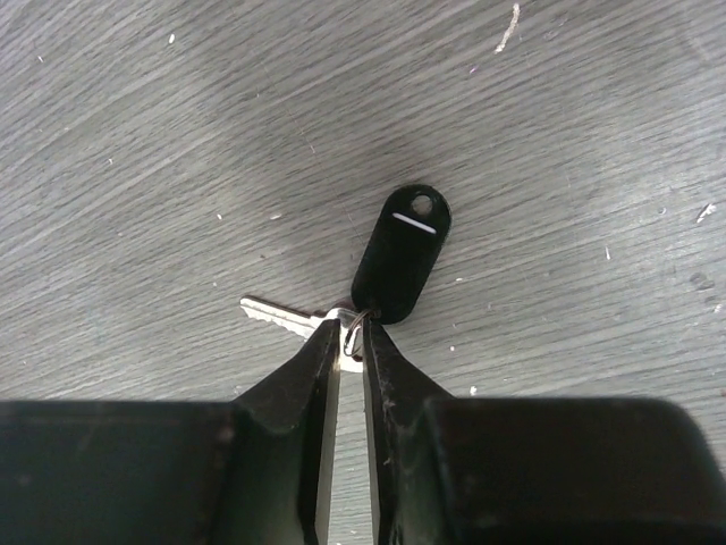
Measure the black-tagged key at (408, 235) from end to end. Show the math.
True size ≈ 4.4 cm
Endpoints: (377, 310), (429, 186)
Size in the image = √((429 - 377)² + (310 - 186)²) = 134 px
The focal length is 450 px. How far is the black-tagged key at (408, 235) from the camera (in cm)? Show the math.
Depth = focal length · true size / size in the image = 450 · 4.4 / 134 = 14.8 cm
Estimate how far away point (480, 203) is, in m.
0.133
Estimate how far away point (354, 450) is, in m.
0.176
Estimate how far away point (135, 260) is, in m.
0.173
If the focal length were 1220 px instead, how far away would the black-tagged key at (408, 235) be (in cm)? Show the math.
Depth = focal length · true size / size in the image = 1220 · 4.4 / 134 = 40.1 cm
